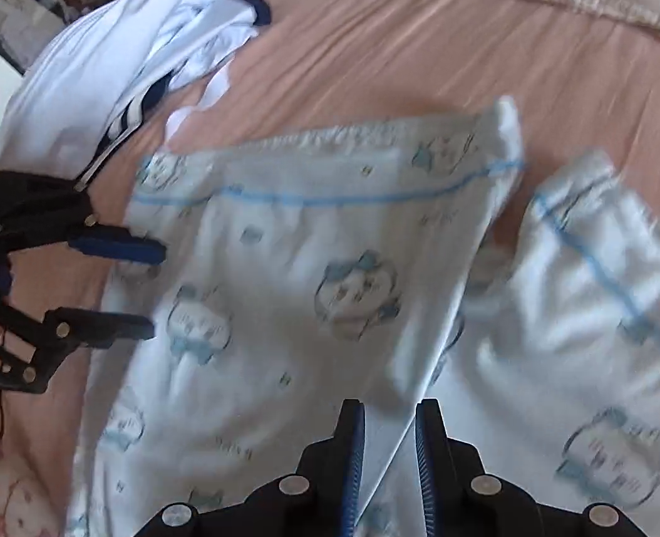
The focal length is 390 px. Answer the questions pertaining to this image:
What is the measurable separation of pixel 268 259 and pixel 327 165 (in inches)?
2.17

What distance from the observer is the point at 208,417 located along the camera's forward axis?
160mm

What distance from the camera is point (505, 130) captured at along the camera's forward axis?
15.3 centimetres

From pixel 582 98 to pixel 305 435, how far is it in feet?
0.674

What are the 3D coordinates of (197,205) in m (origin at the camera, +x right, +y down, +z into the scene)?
(-0.079, -0.038, 0.218)

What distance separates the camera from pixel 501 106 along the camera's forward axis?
0.530 ft

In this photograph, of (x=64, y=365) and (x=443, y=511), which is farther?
(x=64, y=365)

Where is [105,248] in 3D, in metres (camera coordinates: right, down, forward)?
(-0.129, -0.014, 0.194)

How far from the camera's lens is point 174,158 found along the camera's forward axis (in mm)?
247

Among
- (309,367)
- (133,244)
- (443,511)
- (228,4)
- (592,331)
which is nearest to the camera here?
(443,511)

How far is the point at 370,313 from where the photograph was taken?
0.489 feet

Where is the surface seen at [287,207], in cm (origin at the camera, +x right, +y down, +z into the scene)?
(-2.1, -3.0, 18.9)

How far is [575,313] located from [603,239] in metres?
0.035

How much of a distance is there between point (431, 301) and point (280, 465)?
3.42 inches

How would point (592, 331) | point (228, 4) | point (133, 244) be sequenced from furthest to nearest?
1. point (228, 4)
2. point (133, 244)
3. point (592, 331)

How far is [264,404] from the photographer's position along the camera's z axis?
5.98 inches

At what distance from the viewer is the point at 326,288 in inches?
6.36

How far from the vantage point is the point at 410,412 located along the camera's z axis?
4.88 inches

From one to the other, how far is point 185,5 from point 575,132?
1.053 feet

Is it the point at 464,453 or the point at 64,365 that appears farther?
the point at 64,365

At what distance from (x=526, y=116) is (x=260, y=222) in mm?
141

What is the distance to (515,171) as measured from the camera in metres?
0.144

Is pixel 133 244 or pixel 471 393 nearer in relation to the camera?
pixel 471 393
